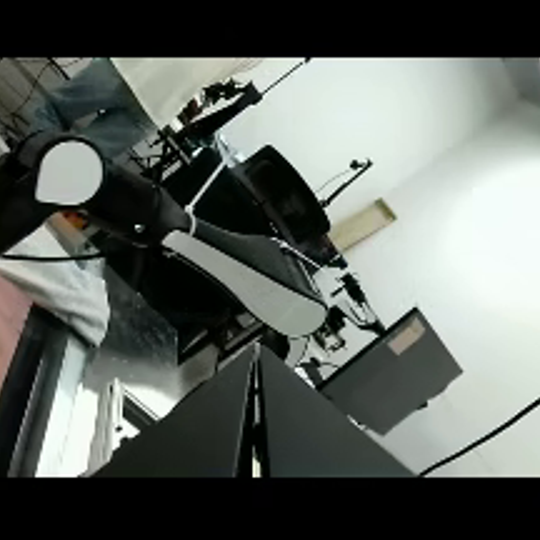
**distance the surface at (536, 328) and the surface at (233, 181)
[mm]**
2931mm

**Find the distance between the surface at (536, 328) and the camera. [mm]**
3899mm

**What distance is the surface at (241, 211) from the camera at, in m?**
1.699m

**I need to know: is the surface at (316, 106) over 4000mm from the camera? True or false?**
true

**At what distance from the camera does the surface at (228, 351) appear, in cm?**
356.2cm

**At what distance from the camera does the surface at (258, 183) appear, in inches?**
67.3in

